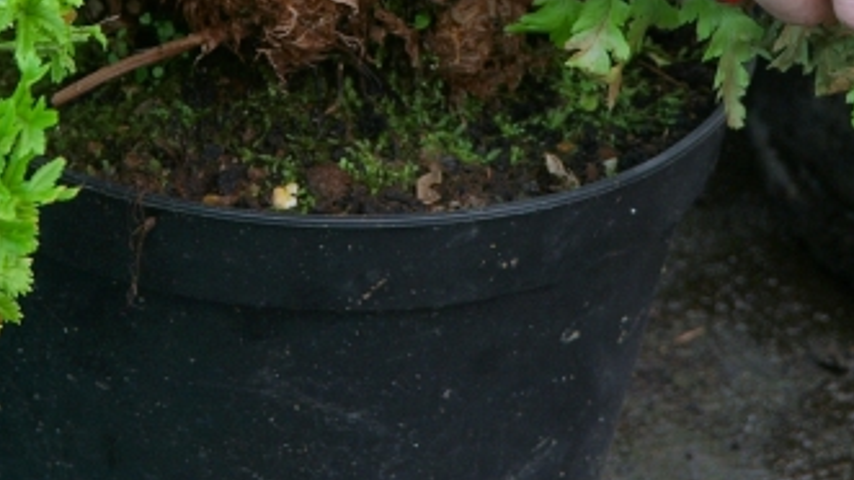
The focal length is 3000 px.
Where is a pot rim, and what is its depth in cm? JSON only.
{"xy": [414, 220], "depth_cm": 70.7}
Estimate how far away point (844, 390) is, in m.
0.970
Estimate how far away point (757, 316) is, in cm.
100.2
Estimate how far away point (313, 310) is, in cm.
72.0
